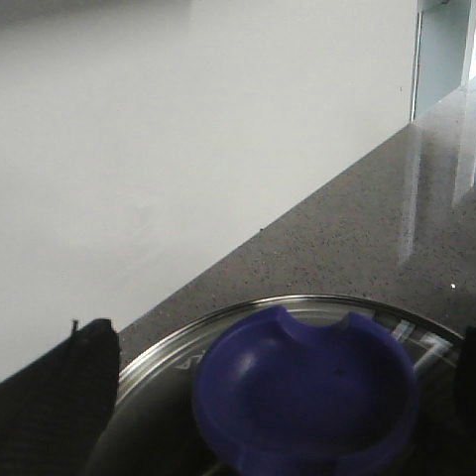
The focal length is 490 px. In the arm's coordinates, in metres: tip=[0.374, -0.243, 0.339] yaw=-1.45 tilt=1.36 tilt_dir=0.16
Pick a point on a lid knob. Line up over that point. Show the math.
Lid knob: at (305, 392)
Where the gripper would land: (301, 434)
Error right in the picture ~ 0.002 m
Error up in the picture ~ 0.013 m
Picture right, in the arm's axes = (cos(yaw), sin(yaw)) = (cos(-1.45), sin(-1.45)) = (0.121, -0.993)
Picture up, in the arm's axes = (-sin(yaw), cos(yaw)) = (0.993, 0.121)
Move = error right * picture right + error up * picture up = 0.002 * (0.121, -0.993) + 0.013 * (0.993, 0.121) = (0.013, 0.000) m
Target = tip + move = (0.374, -0.243) + (0.013, 0.000) = (0.387, -0.243) m
Length of the move = sqrt(0.013**2 + 0.000**2) = 0.013 m
Lined up before the move (within 0.02 m)? 0.013 < 0.02, so yes
